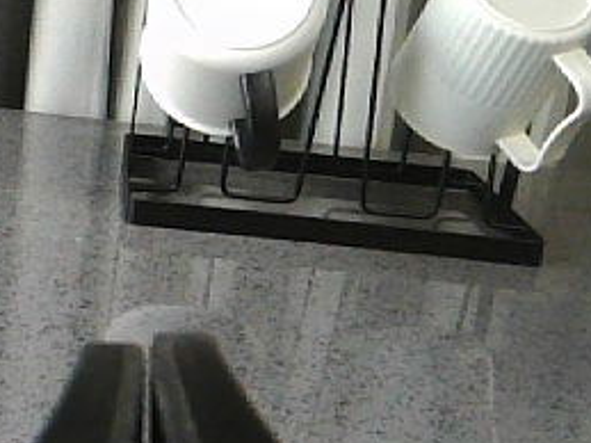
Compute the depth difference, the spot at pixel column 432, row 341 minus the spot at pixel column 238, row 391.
406 millimetres
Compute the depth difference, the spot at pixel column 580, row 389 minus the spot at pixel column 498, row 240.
-124 millimetres
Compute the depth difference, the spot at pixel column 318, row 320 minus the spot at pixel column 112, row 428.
415 millimetres
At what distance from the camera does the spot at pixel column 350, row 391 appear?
450 millimetres
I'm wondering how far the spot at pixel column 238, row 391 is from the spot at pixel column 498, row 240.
523 millimetres
